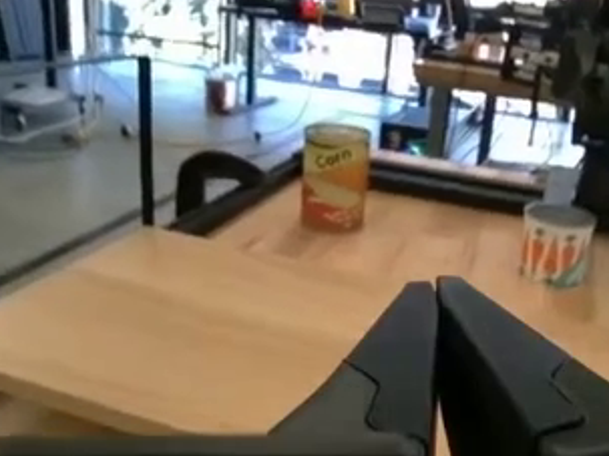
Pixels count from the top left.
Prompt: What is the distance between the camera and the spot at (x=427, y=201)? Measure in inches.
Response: Around 30.0 in.

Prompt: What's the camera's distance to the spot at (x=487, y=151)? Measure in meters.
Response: It's roughly 2.854 m from the lens.

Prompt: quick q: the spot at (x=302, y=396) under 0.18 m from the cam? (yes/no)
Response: No.

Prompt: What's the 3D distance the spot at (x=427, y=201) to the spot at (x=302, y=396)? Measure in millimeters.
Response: Close to 457 mm.

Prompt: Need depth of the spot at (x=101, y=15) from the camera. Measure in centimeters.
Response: 435.5 cm.

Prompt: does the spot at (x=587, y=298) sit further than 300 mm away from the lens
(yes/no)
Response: Yes.

